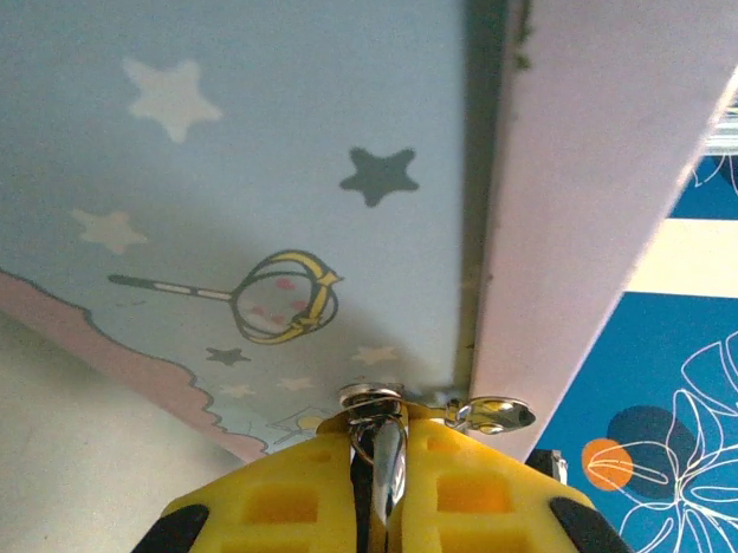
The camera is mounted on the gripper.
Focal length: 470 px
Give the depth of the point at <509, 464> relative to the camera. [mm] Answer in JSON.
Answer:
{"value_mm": 73}
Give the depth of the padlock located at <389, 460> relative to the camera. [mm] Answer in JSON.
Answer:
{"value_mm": 72}
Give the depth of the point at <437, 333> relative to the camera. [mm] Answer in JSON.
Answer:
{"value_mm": 67}
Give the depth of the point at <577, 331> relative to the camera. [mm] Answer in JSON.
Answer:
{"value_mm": 68}
